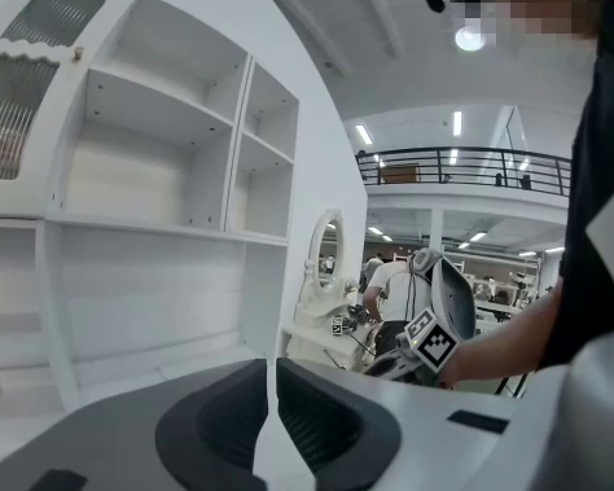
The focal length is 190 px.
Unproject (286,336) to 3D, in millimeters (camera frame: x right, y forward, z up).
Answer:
(-117, 1155, -577)

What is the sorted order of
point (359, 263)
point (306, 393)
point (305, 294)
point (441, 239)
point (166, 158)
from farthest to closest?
point (441, 239), point (359, 263), point (305, 294), point (166, 158), point (306, 393)

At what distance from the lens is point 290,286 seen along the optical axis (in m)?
1.219

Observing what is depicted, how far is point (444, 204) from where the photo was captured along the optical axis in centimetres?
376.8

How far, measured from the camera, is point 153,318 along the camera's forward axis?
0.514m

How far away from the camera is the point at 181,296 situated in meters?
0.611

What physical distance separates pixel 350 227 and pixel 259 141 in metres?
1.634

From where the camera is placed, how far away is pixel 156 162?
1.661 feet

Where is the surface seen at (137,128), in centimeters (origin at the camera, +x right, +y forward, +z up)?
(-49.2, 42.5, 38.1)

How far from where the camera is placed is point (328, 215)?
1489 millimetres

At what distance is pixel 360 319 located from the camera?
4.385ft

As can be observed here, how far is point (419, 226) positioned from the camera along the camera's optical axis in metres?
4.984

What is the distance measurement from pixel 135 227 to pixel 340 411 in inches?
17.72

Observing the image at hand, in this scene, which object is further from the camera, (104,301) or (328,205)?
(328,205)

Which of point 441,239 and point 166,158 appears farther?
point 441,239

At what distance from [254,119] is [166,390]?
1053 millimetres

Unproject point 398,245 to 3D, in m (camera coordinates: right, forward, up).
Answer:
(2.694, 5.676, 0.038)

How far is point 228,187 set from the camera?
1.629 ft

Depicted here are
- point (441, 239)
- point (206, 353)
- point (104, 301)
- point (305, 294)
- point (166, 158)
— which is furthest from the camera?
point (441, 239)

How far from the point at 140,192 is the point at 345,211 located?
67.90 inches

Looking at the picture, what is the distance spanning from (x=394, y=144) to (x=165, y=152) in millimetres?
5478

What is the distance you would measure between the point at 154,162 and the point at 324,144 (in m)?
1.300

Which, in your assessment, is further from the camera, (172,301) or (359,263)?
(359,263)
